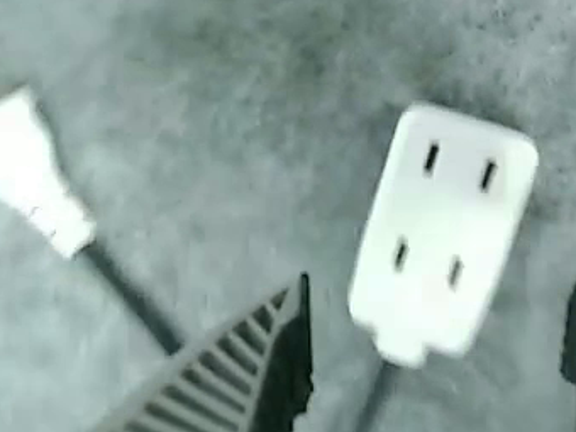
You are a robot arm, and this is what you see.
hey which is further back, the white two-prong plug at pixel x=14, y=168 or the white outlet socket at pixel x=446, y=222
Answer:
The white two-prong plug
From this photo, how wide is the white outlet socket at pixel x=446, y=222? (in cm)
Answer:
3.0 centimeters
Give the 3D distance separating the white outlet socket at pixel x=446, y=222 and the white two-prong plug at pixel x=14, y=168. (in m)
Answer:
0.108 meters
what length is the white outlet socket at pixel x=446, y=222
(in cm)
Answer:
5.8 centimeters
